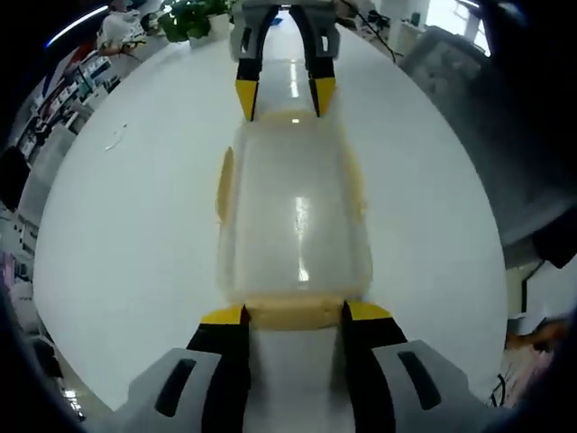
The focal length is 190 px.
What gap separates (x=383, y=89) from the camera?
0.767 feet

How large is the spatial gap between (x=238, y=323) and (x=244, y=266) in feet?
0.179

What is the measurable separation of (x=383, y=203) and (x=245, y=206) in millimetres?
117

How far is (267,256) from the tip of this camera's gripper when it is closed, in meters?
0.030

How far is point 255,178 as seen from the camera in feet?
0.538

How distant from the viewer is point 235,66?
0.283 metres

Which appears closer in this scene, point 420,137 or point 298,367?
point 298,367

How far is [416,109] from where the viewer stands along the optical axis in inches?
8.47

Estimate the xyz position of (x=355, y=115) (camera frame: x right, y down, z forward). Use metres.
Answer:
(0.075, -0.124, 0.202)

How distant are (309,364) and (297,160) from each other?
0.560 feet

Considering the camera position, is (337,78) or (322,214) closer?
(322,214)

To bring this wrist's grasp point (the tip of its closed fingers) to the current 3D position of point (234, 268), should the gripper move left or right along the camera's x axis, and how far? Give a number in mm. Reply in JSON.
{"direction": "left", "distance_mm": 42}

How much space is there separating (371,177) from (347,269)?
88 millimetres

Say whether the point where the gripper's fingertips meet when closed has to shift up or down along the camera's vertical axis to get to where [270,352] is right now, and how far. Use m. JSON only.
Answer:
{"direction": "down", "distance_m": 0.046}

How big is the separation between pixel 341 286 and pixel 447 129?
0.286 metres

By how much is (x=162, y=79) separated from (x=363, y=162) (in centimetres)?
54.5

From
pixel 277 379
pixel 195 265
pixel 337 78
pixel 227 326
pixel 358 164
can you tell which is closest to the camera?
pixel 227 326

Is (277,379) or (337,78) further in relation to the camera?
(337,78)

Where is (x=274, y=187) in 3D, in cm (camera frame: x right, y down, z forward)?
(-1.7, -2.5, 16.0)

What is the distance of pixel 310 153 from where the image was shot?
174 mm

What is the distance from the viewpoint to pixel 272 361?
10.8 centimetres

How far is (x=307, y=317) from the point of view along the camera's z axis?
109 millimetres

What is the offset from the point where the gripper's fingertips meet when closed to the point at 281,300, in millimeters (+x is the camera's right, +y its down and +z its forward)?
(-5, 3, -12)

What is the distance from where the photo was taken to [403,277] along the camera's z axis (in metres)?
0.128

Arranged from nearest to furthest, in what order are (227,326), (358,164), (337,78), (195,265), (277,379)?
(227,326), (277,379), (195,265), (358,164), (337,78)

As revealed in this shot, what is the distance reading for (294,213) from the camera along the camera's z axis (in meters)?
0.150

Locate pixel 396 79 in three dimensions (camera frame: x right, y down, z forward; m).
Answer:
(0.194, -0.260, 0.256)
